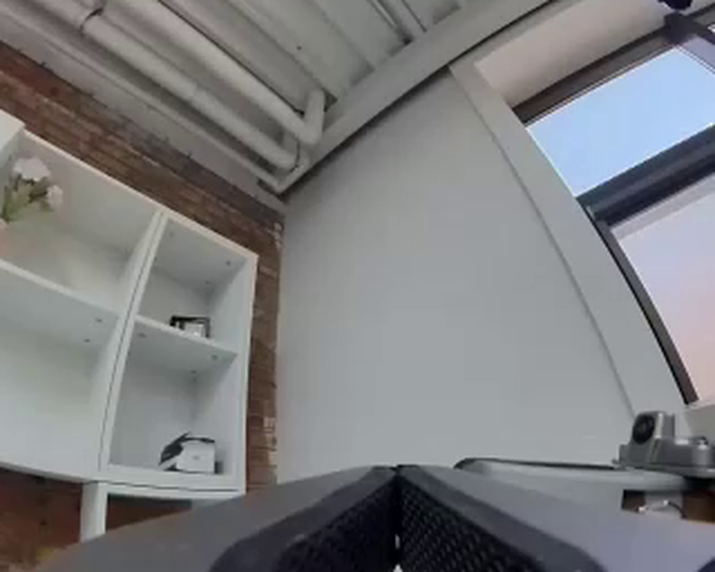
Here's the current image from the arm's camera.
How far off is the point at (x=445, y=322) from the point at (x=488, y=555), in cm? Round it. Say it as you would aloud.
eighty-nine centimetres
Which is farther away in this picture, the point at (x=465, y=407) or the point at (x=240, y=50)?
the point at (x=240, y=50)
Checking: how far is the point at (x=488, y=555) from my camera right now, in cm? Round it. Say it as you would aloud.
six centimetres
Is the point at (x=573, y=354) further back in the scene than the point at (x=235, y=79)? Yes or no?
no
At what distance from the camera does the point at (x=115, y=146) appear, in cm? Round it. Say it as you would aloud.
one hundred twenty-one centimetres
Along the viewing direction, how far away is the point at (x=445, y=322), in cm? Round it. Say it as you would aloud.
ninety-two centimetres
